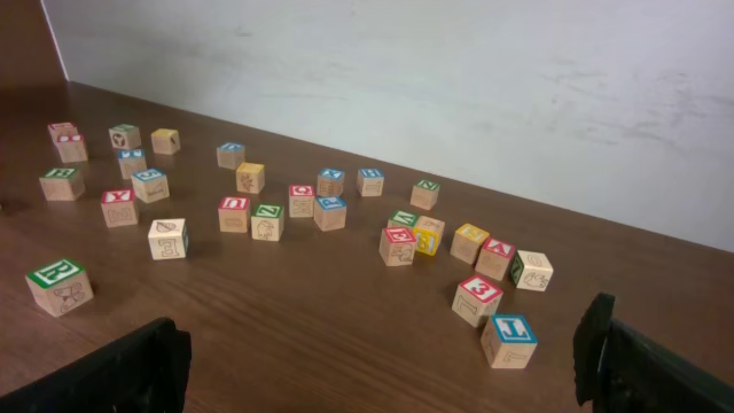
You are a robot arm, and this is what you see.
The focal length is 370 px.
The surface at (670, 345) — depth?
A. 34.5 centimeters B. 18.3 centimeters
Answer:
A.
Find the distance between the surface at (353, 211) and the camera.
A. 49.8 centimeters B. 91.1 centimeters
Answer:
A.
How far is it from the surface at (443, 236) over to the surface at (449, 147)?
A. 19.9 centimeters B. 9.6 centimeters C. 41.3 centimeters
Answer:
A.
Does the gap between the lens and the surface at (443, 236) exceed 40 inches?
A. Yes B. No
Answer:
B.
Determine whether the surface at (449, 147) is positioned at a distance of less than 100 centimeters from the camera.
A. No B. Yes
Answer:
B.
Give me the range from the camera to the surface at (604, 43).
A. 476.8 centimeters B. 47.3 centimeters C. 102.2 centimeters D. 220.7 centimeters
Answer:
B.
